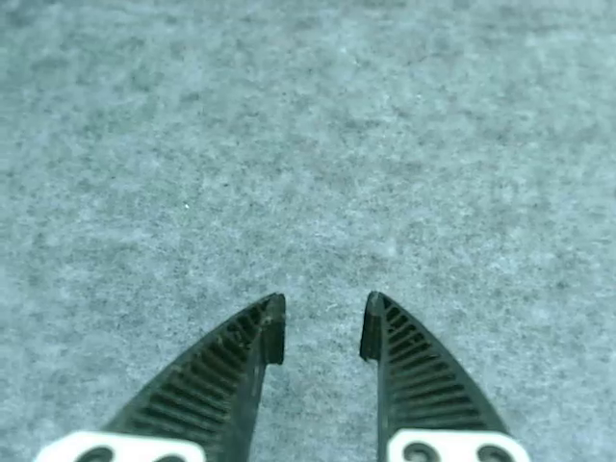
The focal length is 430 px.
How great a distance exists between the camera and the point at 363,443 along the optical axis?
140mm

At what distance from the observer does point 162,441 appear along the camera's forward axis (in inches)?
2.98

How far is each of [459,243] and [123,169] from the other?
12.1 centimetres

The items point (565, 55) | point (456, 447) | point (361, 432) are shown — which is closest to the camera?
point (456, 447)

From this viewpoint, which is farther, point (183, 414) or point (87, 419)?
point (87, 419)

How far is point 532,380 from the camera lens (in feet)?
0.469

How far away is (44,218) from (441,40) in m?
0.157

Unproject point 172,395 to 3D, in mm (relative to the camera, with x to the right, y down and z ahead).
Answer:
(-29, 33, 87)

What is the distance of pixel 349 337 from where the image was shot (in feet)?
0.476

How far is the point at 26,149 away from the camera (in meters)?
0.156

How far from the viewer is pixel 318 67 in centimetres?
16.2

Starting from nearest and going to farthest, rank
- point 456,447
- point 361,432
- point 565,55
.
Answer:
point 456,447
point 361,432
point 565,55

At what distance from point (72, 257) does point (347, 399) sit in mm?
105

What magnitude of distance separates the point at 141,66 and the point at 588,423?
0.198 meters

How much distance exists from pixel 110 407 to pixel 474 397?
0.379 ft

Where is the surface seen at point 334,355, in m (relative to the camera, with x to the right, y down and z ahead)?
(0.005, 0.041, 0.144)

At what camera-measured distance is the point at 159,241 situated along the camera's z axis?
0.151m

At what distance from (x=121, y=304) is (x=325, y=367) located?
0.072 m

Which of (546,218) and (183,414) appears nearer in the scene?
(183,414)

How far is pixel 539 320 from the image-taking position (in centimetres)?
14.6

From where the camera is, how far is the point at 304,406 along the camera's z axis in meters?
0.142

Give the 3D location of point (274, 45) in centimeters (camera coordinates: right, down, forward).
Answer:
(-1.7, -7.0, 16.3)
